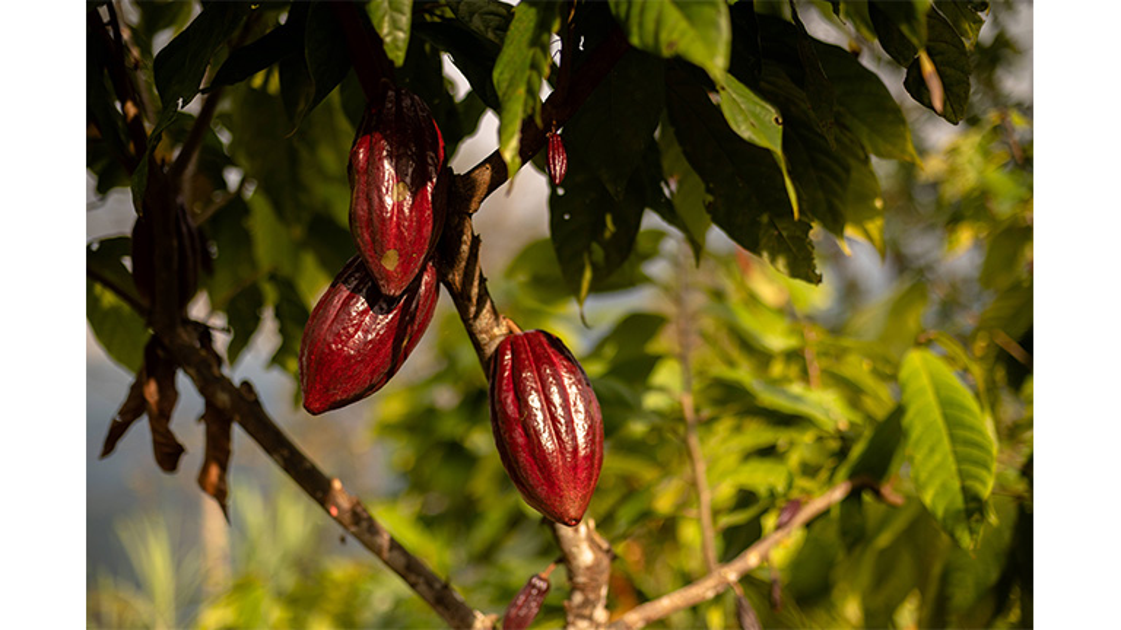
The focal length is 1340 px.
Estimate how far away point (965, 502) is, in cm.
129.6
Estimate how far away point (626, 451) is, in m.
2.005
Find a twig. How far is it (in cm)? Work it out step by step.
Location: (692, 417)
Opposite edges: (680, 248), (710, 572)
Apparent size = sqrt((710 - 680)^2 + (572 - 248)^2) = 325 px
True size ≈ 40.0 cm
Distance from the camera = focal length * true size / apparent size = 1340 * 40.0 / 325 = 164.9 cm
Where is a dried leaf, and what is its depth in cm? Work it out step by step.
Location: (161, 406)
Opposite edges: (153, 339), (168, 471)
Apparent size = sqrt((168 - 153)^2 + (471 - 339)^2) = 133 px
True size ≈ 12.1 cm
Distance from the camera = focal length * true size / apparent size = 1340 * 12.1 / 133 = 121.9 cm
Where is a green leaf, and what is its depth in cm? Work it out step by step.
Location: (739, 181)
Opposite edges: (666, 73), (810, 282)
Apparent size = sqrt((810 - 666)^2 + (282 - 73)^2) = 254 px
True size ≈ 21.8 cm
Distance from the camera = focal length * true size / apparent size = 1340 * 21.8 / 254 = 115.0 cm
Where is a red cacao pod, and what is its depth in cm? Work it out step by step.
Location: (396, 188)
Opposite edges: (393, 295), (399, 88)
Apparent size = sqrt((399 - 393)^2 + (295 - 88)^2) = 207 px
True size ≈ 14.4 cm
Distance from the camera = focal length * true size / apparent size = 1340 * 14.4 / 207 = 93.2 cm
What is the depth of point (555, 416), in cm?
96.8
